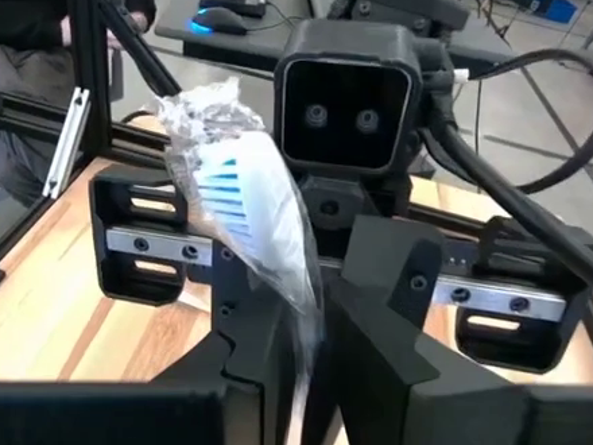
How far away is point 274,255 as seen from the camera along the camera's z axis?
3.76 inches

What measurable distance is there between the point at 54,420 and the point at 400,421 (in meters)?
0.05

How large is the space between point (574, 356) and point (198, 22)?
34.06 inches

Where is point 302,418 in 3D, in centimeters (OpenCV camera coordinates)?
(0.1, 4.5, 10.1)

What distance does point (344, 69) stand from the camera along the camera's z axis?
14.6cm

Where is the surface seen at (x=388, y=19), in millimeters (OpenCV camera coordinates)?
(42, -93, 203)

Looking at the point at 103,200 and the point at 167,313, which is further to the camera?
the point at 167,313

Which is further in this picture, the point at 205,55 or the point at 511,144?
the point at 511,144

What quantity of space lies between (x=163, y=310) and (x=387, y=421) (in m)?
0.44

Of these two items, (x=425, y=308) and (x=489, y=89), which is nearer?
(x=425, y=308)

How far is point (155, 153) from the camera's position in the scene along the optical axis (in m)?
0.65

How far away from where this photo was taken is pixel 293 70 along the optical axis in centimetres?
14.8

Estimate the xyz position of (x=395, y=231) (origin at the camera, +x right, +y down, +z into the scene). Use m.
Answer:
(0.031, 0.003, 0.142)

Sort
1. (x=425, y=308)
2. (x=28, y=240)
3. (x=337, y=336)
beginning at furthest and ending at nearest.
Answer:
(x=28, y=240)
(x=425, y=308)
(x=337, y=336)

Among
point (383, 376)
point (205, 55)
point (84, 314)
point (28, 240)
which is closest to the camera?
point (383, 376)

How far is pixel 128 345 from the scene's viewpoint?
0.43 m

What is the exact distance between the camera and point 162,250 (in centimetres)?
16.8

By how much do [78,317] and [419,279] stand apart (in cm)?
40.6

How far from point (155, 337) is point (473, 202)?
562mm

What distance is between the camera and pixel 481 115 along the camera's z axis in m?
3.20

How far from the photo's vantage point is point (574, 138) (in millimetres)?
3245

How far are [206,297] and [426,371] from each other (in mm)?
454

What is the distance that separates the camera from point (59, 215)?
0.54m
